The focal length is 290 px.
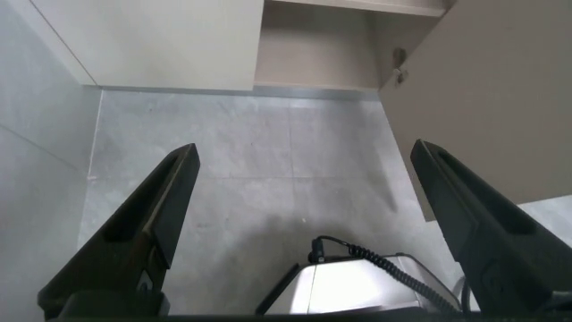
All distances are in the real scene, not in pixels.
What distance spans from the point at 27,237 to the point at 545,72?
89.7cm

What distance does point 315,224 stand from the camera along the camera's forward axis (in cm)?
81.2

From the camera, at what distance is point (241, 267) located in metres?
0.744

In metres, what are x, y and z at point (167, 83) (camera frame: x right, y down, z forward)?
(-0.280, -0.193, 0.703)

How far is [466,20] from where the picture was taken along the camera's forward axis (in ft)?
1.778

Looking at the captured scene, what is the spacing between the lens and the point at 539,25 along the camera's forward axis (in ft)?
1.427

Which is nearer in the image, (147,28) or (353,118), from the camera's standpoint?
(147,28)

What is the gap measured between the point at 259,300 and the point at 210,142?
43.5 centimetres

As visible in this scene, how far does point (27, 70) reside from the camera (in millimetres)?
516

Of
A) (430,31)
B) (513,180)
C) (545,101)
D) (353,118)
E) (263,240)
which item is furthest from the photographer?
(353,118)

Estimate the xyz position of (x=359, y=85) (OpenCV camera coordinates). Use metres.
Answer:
(0.208, -0.217, 0.809)

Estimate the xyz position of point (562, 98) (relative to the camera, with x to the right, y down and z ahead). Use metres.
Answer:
(0.407, -0.095, 0.424)

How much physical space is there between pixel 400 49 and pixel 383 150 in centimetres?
31.5

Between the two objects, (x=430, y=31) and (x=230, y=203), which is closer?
(x=430, y=31)

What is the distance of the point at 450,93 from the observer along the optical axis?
602 mm

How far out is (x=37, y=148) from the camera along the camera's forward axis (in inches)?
21.46

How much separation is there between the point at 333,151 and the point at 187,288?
0.543 metres

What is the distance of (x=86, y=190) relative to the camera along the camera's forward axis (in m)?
0.716

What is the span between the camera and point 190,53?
61.5 centimetres

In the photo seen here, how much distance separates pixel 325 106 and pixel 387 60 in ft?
0.745

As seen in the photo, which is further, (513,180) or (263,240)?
(263,240)

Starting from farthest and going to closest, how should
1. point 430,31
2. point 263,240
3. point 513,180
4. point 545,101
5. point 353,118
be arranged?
point 353,118
point 263,240
point 430,31
point 513,180
point 545,101

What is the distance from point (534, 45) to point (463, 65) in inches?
4.85
